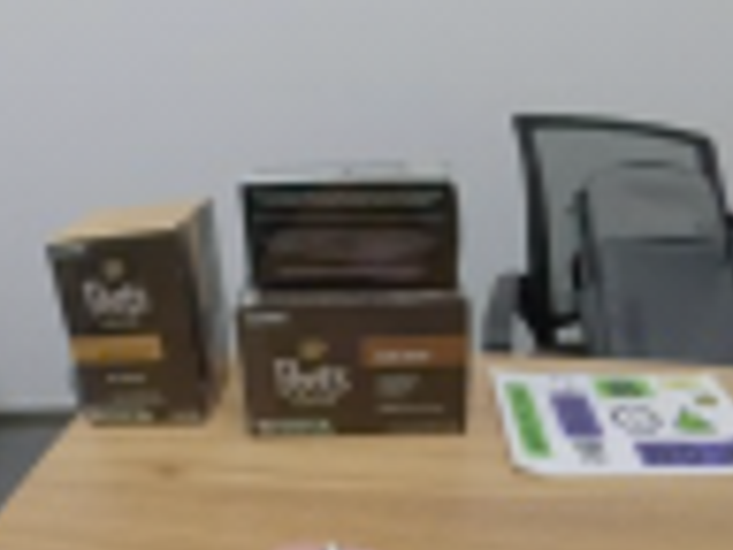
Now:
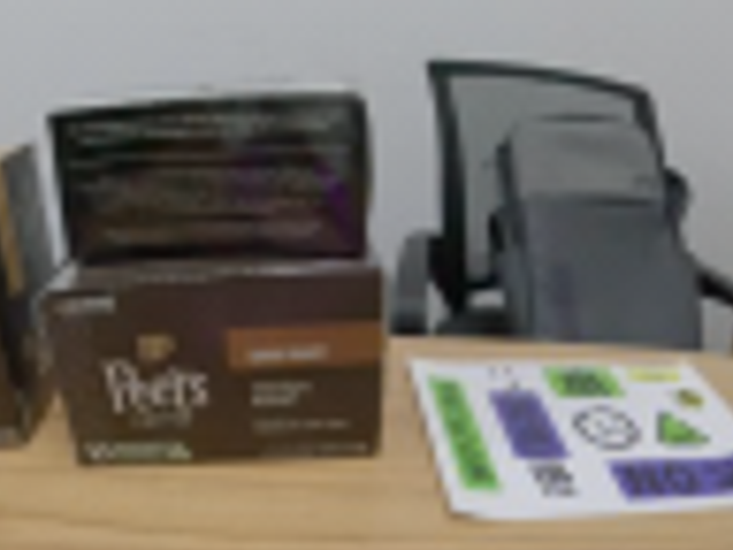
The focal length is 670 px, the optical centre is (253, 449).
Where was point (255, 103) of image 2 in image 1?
[382, 185]
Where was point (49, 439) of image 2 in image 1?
[224, 418]
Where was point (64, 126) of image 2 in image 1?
[252, 192]
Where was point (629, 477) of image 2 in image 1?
[649, 452]
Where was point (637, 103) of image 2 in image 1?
[699, 148]
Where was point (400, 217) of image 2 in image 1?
[493, 260]
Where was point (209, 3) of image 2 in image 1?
[316, 57]
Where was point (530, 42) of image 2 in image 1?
[607, 91]
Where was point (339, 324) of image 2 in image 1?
[438, 337]
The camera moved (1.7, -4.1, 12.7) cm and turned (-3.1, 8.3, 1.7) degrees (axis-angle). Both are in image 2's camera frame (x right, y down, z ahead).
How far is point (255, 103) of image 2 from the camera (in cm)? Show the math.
In image 1: (382, 185)
Lens distortion: too large to triangulate
Depth by eye ≈ 23.9 cm
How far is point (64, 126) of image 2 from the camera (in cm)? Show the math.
In image 1: (252, 192)
Lens distortion: too large to triangulate
Depth by eye ≈ 24.6 cm
